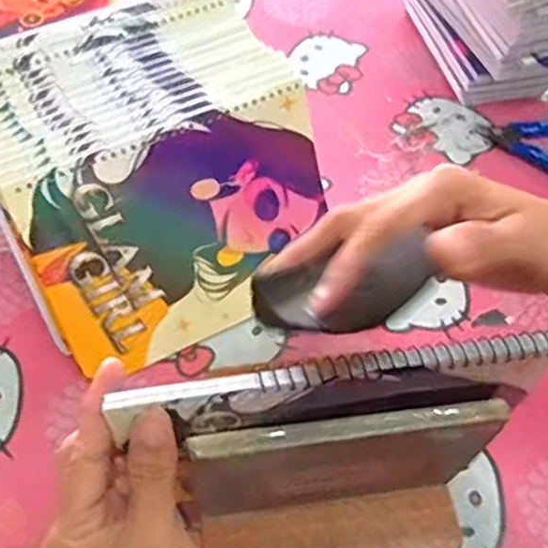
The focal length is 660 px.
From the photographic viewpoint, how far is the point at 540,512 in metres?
0.40

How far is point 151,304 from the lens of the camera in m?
0.43

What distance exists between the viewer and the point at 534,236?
0.860 ft

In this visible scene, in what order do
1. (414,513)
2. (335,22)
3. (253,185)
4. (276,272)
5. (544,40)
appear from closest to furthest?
1. (276,272)
2. (414,513)
3. (253,185)
4. (544,40)
5. (335,22)

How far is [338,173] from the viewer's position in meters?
0.54

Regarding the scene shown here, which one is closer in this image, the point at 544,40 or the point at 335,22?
the point at 544,40

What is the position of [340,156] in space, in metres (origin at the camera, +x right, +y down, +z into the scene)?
(0.055, -0.098, 0.554)

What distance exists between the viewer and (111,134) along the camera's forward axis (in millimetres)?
390

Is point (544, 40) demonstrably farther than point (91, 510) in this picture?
Yes

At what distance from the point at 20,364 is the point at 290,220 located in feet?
0.68

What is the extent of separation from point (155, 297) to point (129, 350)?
1.53 inches

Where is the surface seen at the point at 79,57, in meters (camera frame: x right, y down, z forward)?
(-0.126, -0.139, 0.422)

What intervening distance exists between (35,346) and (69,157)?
0.14m

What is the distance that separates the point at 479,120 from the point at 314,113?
143mm

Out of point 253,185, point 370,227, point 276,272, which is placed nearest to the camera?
point 370,227

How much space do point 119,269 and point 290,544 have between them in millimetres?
194

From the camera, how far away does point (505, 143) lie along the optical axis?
1.850 ft

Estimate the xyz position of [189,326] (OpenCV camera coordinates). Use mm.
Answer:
(-57, 35, 446)

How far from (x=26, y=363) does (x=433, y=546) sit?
0.922 feet

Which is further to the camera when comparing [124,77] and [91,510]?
[124,77]

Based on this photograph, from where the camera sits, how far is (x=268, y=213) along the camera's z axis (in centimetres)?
45.7

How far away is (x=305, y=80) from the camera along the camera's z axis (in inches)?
23.90

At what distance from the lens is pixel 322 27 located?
25.63 inches
